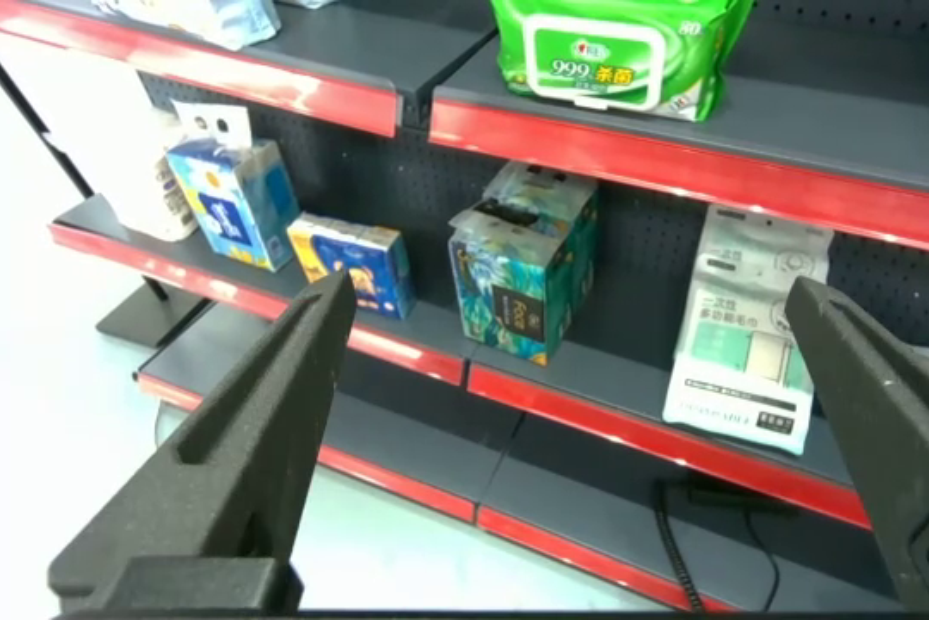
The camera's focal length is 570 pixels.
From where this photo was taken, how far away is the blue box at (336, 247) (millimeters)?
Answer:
740 mm
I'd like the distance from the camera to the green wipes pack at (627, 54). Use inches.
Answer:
16.9 in
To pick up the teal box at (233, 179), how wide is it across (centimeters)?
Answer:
14.9 cm
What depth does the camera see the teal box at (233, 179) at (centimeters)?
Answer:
75.7 cm
